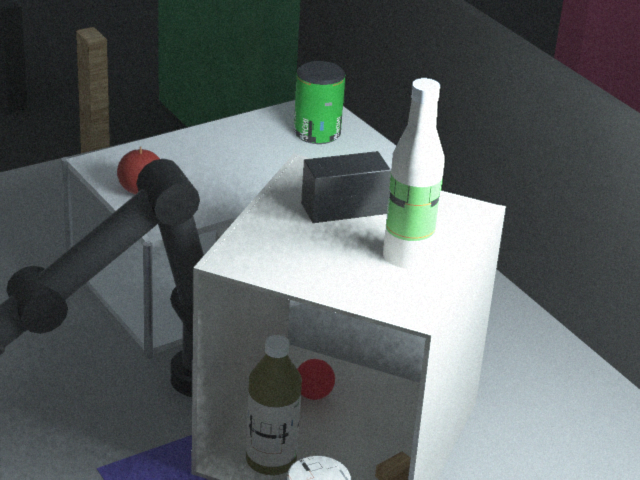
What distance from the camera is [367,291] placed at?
168.1 centimetres

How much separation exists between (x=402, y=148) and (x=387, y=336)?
1.834 ft

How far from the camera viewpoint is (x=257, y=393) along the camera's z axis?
181.2cm

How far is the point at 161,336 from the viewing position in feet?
6.91

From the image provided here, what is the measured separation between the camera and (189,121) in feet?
13.04

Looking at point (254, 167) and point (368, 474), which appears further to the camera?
point (254, 167)

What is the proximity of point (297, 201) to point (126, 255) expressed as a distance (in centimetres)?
52.1

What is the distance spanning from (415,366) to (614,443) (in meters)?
0.30

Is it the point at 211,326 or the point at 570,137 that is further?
the point at 570,137

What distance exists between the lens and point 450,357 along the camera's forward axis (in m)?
1.76

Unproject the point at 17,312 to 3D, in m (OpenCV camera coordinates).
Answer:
(-0.383, 0.092, 1.831)

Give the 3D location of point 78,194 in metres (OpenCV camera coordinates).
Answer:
(-0.407, -0.077, 2.437)

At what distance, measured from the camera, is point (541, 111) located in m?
2.12

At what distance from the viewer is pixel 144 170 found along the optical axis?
6.051ft

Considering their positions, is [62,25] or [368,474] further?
[62,25]

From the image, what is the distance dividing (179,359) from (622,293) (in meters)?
0.64

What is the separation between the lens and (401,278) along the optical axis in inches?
67.22
